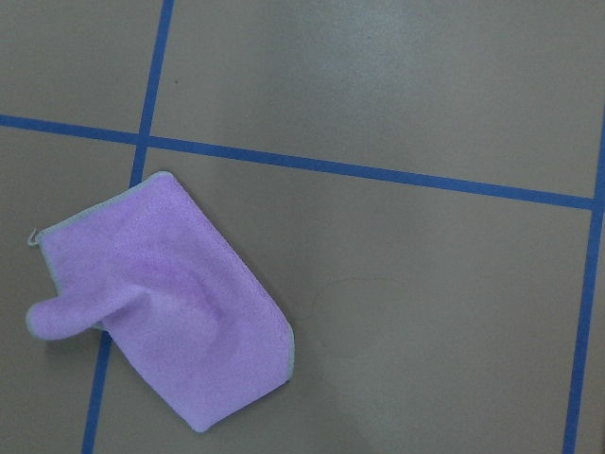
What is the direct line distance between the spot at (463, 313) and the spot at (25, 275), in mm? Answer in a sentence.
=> The distance of the spot at (463, 313) from the spot at (25, 275) is about 384 mm.
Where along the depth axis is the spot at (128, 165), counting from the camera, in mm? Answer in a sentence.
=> From where the picture was taken, the spot at (128, 165) is about 390 mm away.
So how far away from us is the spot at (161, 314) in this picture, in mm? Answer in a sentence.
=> The range from the camera to the spot at (161, 314) is 333 mm.
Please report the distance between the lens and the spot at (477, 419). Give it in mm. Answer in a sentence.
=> The distance from the camera to the spot at (477, 419) is 366 mm.
